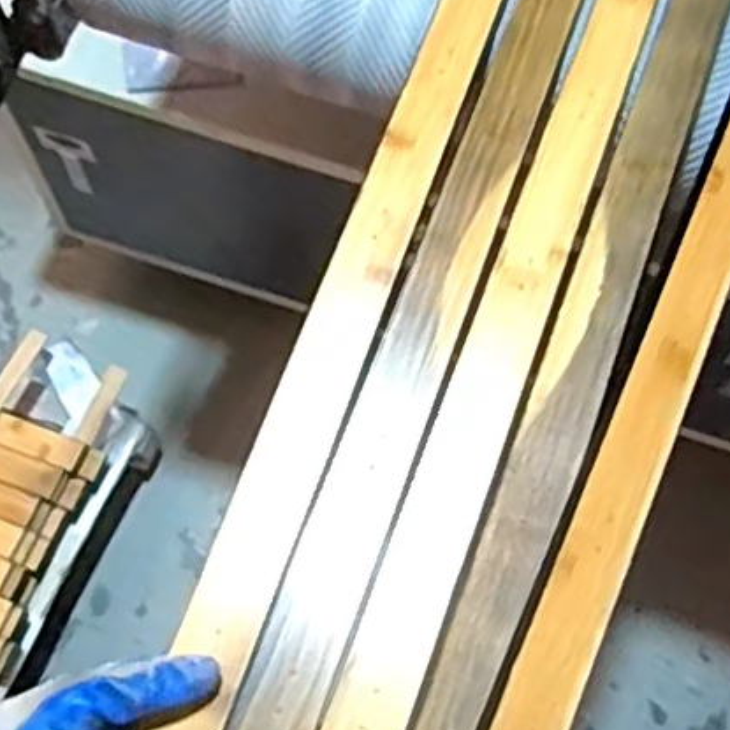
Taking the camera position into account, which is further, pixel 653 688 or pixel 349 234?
pixel 653 688

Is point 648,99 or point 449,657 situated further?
point 648,99

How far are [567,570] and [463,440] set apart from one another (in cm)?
9.2

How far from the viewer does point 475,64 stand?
655mm

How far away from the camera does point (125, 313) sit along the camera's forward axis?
1601mm

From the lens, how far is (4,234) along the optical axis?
5.425 feet

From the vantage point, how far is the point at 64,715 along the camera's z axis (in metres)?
0.46

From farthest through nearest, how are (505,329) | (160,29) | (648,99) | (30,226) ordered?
(30,226), (160,29), (648,99), (505,329)

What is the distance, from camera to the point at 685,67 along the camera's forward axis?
0.65m

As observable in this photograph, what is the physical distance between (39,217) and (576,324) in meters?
1.28

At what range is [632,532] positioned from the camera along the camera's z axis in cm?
51.9

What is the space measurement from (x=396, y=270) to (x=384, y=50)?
0.21m

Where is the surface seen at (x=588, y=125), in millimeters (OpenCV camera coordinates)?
(142, -152, 637)

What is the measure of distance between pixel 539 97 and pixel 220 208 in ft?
2.98

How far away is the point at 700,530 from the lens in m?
1.49

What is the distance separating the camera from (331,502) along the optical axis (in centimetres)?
53.3

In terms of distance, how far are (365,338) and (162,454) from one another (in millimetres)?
992

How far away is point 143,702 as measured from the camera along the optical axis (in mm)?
471

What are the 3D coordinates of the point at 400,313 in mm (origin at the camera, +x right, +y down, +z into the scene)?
(20, -29, 574)

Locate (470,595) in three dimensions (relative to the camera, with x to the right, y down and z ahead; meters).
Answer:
(0.055, 0.119, 0.519)

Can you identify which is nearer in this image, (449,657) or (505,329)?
(449,657)

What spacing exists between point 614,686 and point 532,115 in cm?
103.7

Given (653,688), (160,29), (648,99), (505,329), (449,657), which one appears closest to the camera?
(449,657)
